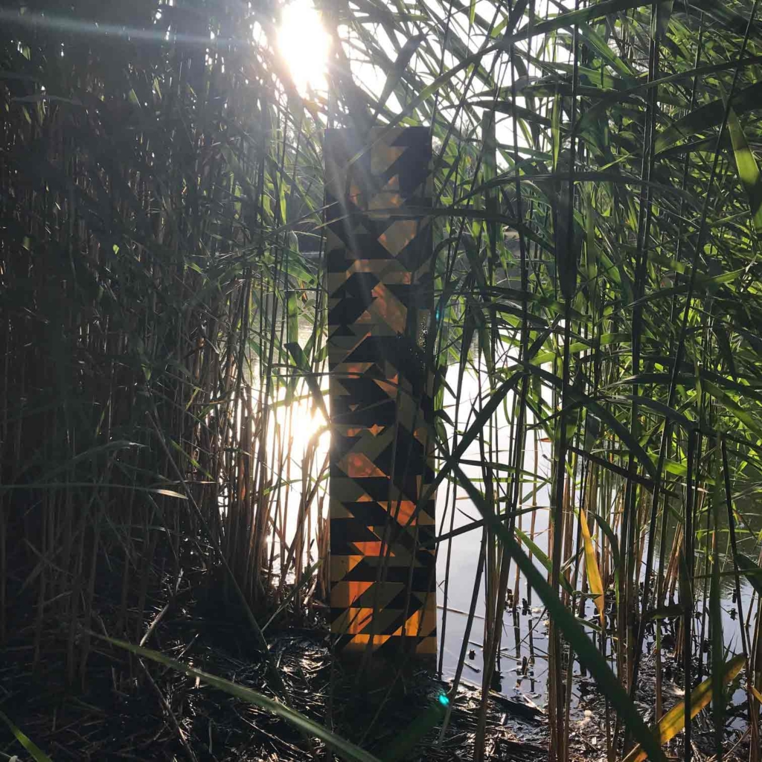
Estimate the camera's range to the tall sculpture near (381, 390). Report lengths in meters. 3.223 m.
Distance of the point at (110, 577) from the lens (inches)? 137.8 in.
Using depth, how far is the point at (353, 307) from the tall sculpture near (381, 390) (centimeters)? 25.0 cm.
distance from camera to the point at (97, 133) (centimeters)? 271.5 cm.
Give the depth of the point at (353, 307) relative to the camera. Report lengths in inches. 127.6 in.
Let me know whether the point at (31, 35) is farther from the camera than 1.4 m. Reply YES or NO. YES.
